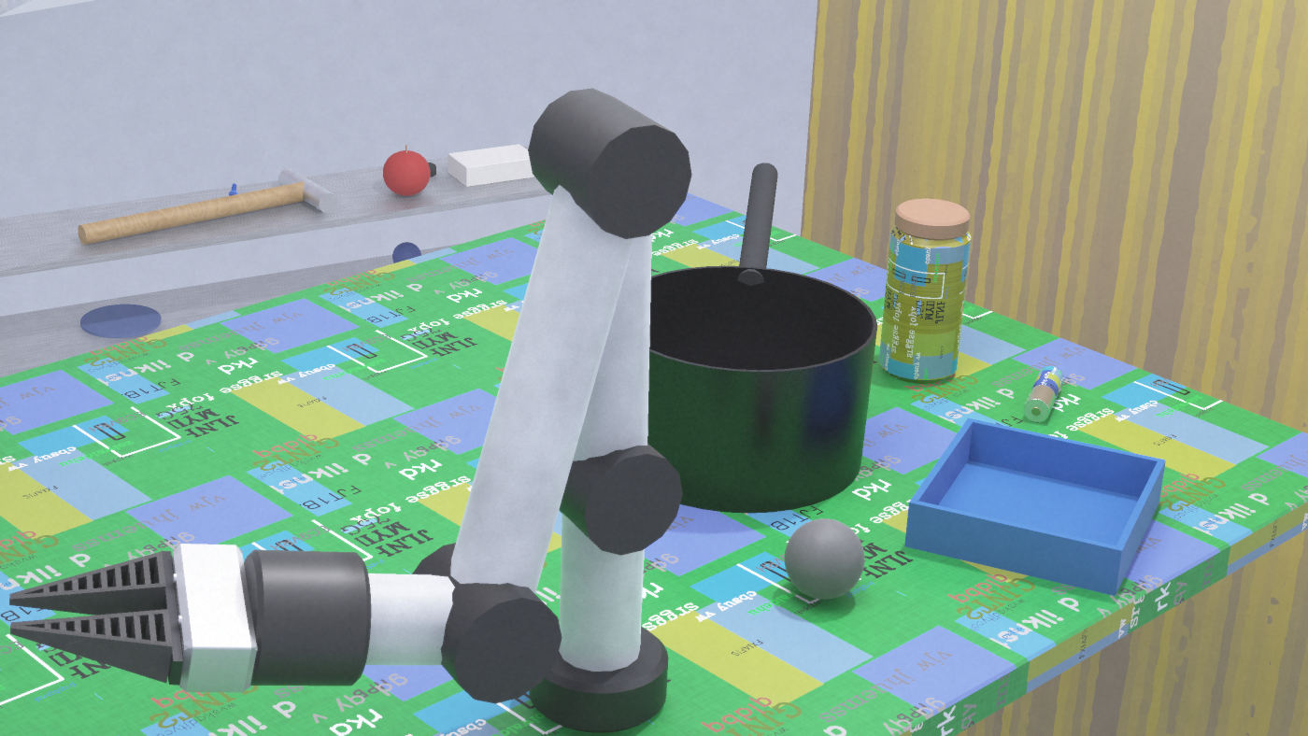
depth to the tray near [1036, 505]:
5.3 feet
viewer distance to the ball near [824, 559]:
4.8 feet
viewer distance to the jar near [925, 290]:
5.8 feet
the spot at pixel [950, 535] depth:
5.1 feet
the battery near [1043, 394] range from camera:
5.8 feet
